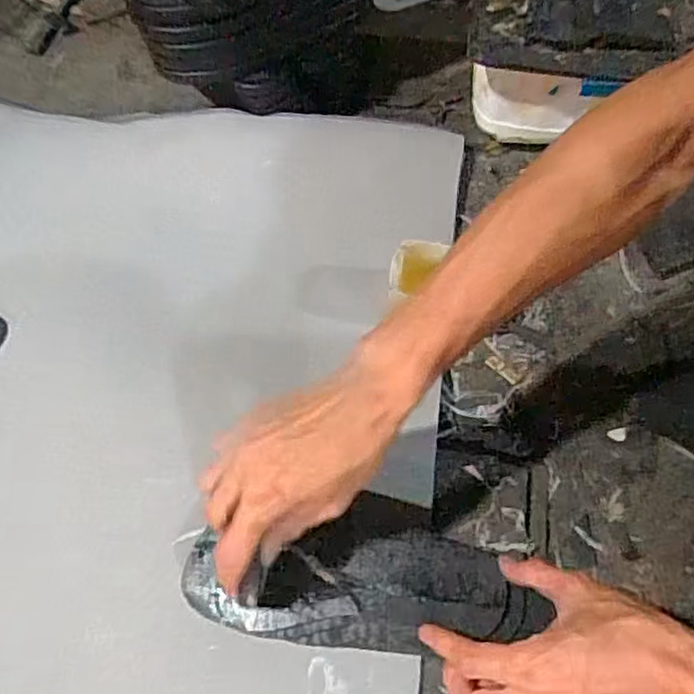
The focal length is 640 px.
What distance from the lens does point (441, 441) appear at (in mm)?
591

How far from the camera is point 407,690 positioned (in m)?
0.485

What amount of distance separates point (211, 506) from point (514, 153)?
0.545 meters

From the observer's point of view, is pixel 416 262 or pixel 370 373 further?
pixel 416 262

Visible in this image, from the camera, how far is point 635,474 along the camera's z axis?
560 millimetres

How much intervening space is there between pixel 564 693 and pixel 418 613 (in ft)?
0.397

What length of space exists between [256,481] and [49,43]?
796mm

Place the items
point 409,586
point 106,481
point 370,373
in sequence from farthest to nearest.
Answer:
point 106,481
point 409,586
point 370,373

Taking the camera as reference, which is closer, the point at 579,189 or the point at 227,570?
the point at 579,189

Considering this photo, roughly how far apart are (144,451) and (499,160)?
509mm

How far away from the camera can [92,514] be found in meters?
0.591

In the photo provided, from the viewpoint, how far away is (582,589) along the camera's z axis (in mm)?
421

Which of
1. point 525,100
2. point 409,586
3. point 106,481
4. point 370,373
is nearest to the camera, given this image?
point 370,373

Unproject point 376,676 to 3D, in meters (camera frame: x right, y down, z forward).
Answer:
(0.027, 0.234, 0.492)

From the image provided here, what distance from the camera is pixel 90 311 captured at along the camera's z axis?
0.692 meters

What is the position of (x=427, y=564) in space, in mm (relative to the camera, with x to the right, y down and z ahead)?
(66, 162, 506)

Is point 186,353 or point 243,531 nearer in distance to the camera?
point 243,531

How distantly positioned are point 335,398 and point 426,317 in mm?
78

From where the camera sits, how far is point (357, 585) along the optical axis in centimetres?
49.5

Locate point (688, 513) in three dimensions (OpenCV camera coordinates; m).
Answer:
(0.300, 0.142, 0.541)

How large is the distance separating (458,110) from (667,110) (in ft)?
1.645

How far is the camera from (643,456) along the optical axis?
566mm

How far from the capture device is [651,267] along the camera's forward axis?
2.128ft
